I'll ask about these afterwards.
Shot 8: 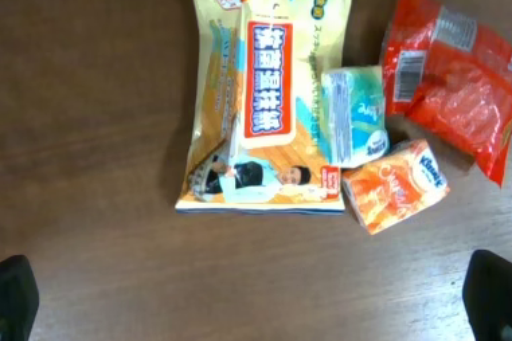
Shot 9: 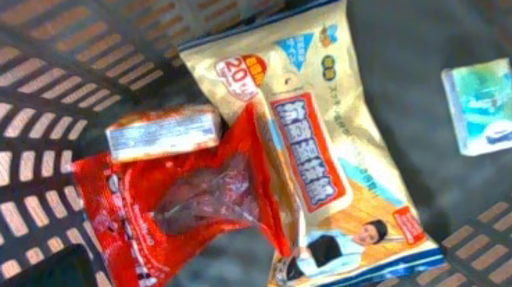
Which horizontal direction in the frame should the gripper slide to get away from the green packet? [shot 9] Left
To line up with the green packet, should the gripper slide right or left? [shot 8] Right
